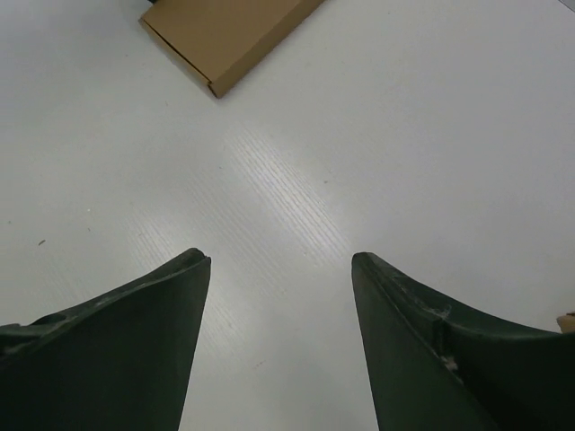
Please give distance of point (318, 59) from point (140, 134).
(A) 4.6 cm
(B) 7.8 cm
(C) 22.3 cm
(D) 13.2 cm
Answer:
C
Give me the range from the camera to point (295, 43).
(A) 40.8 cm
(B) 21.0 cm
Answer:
A
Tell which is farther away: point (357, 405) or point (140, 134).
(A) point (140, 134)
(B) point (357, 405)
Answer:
A
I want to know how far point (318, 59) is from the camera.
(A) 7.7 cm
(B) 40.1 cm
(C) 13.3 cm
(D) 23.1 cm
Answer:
B
